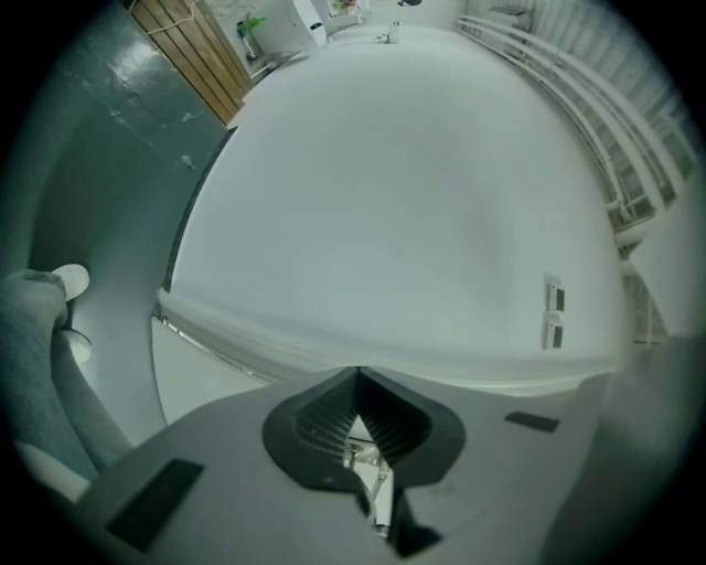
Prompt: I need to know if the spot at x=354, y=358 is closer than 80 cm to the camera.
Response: Yes.

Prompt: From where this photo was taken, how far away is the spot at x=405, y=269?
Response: 38 cm, roughly.

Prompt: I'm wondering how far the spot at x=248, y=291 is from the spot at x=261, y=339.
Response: Looks like 14 cm.

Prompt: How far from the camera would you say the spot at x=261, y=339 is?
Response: 39 cm, roughly.

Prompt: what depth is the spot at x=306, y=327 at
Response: Its depth is about 40 cm.

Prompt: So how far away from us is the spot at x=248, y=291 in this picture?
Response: It's about 43 cm away.

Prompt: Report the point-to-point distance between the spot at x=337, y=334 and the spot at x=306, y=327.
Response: Estimated: 8 cm.

